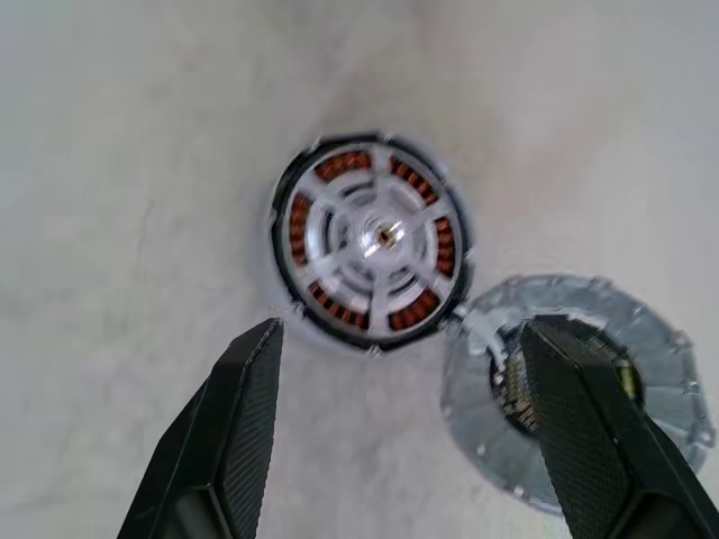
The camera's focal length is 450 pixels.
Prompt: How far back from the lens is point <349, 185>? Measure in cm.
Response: I'd say 18.7 centimetres.

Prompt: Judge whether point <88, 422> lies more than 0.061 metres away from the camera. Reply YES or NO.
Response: YES

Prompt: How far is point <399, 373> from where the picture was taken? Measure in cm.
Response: Roughly 19.0 centimetres from the viewpoint.

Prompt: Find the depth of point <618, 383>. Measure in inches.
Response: Its depth is about 3.0 inches.

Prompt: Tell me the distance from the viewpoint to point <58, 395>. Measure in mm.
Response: Depth: 146 millimetres.

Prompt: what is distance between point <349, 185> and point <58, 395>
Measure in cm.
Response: Close to 13.0 centimetres.

